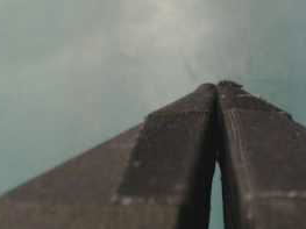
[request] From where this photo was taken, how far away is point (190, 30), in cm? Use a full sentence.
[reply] Point (190, 30) lies at roughly 34.3 centimeters from the camera.
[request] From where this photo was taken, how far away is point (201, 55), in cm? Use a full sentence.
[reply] Point (201, 55) lies at roughly 33.1 centimeters from the camera.
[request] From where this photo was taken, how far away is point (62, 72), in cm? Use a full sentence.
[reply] Point (62, 72) lies at roughly 35.0 centimeters from the camera.
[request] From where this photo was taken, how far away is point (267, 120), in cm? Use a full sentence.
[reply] Point (267, 120) lies at roughly 12.5 centimeters from the camera.
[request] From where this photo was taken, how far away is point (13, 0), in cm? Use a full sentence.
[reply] Point (13, 0) lies at roughly 39.2 centimeters from the camera.
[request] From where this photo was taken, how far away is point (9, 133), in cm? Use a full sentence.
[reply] Point (9, 133) lies at roughly 33.8 centimeters from the camera.
